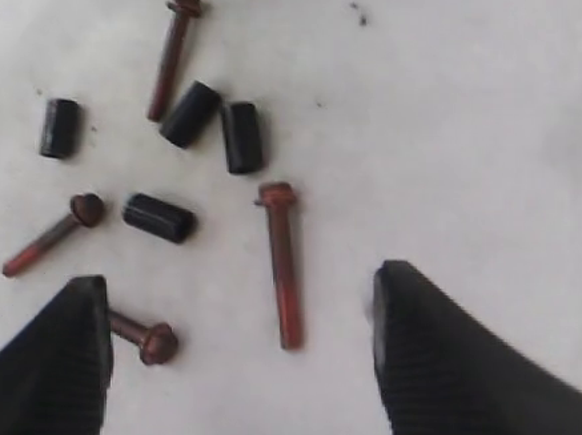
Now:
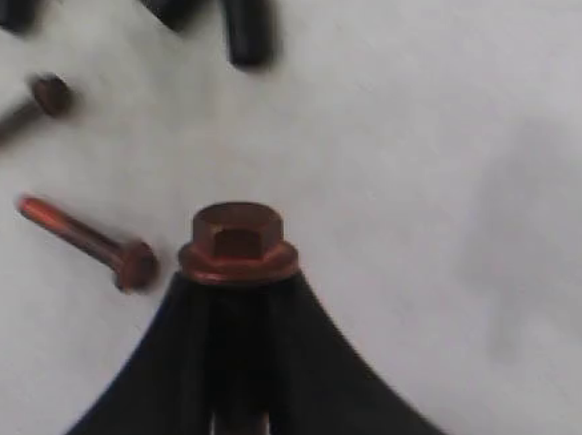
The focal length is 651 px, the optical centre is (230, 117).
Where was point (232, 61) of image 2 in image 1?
[231, 171]
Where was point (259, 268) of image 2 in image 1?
moved
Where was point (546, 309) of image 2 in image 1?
hidden
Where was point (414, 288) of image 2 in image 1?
hidden
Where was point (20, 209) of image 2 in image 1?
hidden
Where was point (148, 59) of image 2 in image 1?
[167, 174]
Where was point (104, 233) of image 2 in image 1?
[134, 325]
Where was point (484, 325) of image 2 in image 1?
hidden
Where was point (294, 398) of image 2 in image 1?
on the gripper
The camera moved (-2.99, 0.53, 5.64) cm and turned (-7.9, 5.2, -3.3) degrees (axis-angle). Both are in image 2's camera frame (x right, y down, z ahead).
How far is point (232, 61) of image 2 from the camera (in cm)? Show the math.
Match in image 1: (231, 171)
Lens distortion: small
With the camera's turn undone = (231, 171) rotated by (7.9, -5.2, 3.3) degrees = (171, 79)
Disparity in x = 171 − 232 = -61 px
Pixels from centre = 171 − 230 = -59 px
Depth = (focal length × move right − pixels from centre × move ahead) / disparity = (651 × (-2.99) − (-59) × 5.64) / (-61) = (-1946.49 − (-332.76)) / (-61) = -1613.73 / (-61) = 26.5 cm
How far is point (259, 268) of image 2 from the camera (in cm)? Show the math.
Match in image 1: it moved, so can't triangulate
Estimated depth ≈ 10.2 cm
